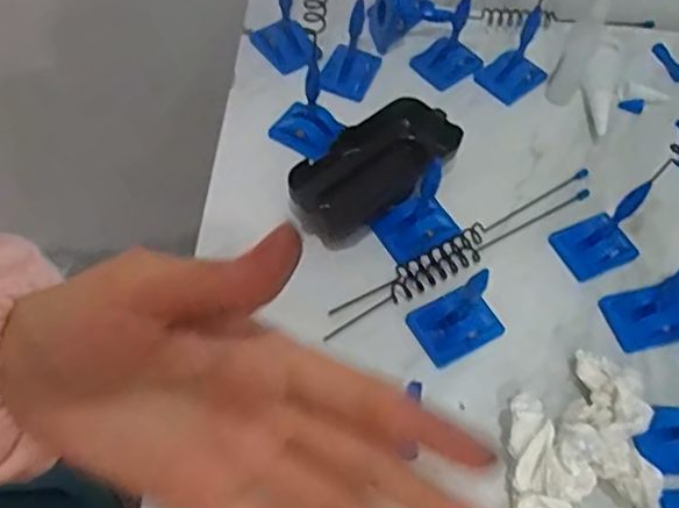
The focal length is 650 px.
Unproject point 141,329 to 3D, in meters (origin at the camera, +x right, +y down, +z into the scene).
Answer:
(-0.059, 0.022, 0.195)

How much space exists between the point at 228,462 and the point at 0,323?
9.4cm

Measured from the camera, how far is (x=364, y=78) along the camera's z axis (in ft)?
1.435

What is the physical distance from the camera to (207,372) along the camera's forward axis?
204 millimetres

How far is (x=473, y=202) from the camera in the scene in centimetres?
39.1

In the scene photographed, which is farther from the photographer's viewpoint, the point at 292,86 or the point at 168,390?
the point at 292,86

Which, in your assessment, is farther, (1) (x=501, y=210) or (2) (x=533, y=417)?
(1) (x=501, y=210)

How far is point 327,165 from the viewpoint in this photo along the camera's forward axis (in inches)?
15.08

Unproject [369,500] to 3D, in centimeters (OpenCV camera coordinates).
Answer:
(0.9, 7.5, 19.9)

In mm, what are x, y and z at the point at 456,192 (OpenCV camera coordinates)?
(70, -37, 393)

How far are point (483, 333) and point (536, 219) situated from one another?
0.303ft

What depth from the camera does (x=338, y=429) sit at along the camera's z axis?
0.660 ft

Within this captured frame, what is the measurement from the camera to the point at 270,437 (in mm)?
205

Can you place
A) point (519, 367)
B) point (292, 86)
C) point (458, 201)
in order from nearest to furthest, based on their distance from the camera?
point (519, 367) → point (458, 201) → point (292, 86)

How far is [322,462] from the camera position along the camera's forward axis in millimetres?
202

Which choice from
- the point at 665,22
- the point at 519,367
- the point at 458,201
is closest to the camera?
the point at 519,367

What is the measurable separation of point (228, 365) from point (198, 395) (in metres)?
0.015

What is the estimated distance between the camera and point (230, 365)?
0.203 metres

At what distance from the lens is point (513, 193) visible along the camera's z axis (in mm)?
404

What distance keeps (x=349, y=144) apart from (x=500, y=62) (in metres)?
0.135

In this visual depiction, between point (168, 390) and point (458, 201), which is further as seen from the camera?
point (458, 201)

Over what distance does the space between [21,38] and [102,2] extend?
88 millimetres

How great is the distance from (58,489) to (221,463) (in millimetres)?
514
